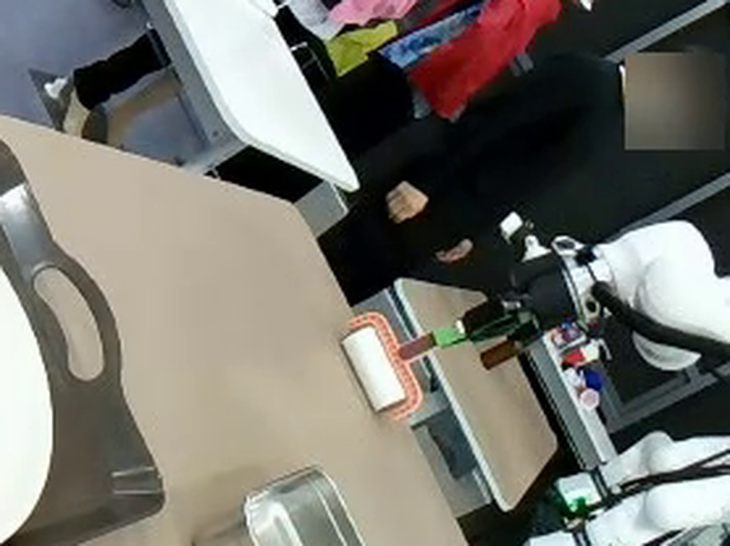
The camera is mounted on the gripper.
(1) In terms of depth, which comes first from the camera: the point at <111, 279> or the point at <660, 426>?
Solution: point at <111, 279>
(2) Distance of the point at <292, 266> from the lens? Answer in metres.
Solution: 1.15
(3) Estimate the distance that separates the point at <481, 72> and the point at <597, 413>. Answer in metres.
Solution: 2.09
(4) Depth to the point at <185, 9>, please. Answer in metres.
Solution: 1.43
